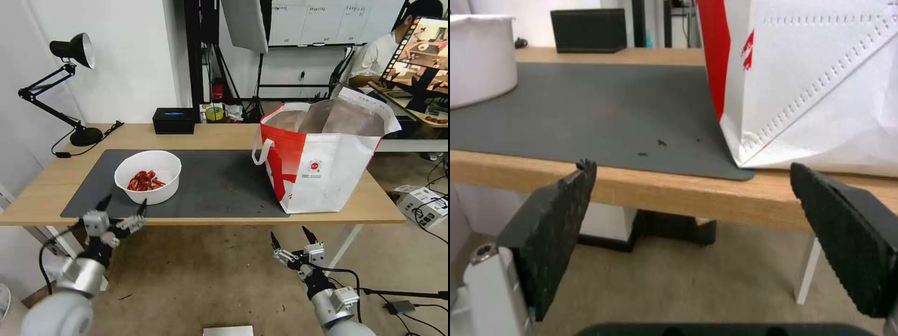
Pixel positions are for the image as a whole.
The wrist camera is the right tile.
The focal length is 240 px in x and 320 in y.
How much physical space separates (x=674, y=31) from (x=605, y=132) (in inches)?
66.88

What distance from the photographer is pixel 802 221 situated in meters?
0.191

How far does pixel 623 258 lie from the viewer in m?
1.161

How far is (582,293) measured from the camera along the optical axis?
3.423 feet

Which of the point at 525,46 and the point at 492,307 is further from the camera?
the point at 525,46

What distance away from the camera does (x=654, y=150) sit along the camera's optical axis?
25.6cm

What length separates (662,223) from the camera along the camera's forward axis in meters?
1.240

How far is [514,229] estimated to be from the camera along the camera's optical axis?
0.261ft

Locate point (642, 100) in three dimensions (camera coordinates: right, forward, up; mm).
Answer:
(-52, 385, 83)

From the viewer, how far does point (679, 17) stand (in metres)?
1.848

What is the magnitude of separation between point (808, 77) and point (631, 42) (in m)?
0.917

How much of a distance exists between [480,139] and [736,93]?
313mm

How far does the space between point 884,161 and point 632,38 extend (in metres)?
0.970

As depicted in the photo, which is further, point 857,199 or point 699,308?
point 699,308

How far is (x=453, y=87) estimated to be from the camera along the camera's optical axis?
351mm

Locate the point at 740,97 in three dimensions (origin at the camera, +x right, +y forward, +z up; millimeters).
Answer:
(58, 202, 46)

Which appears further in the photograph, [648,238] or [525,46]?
[648,238]
